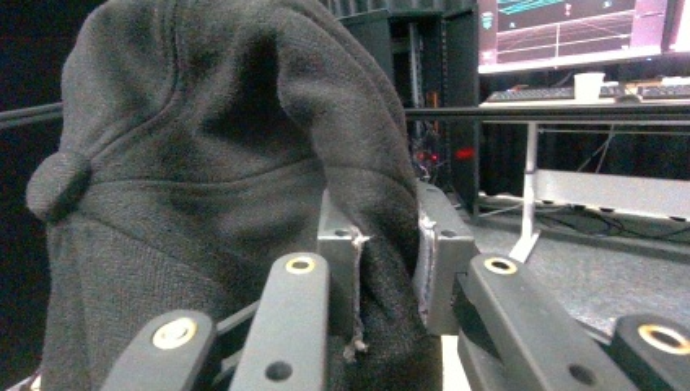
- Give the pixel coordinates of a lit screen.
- [570, 28]
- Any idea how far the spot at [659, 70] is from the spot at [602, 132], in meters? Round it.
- around 0.4 m
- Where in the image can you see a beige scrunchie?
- I can't tell, because I don't see any beige scrunchie.
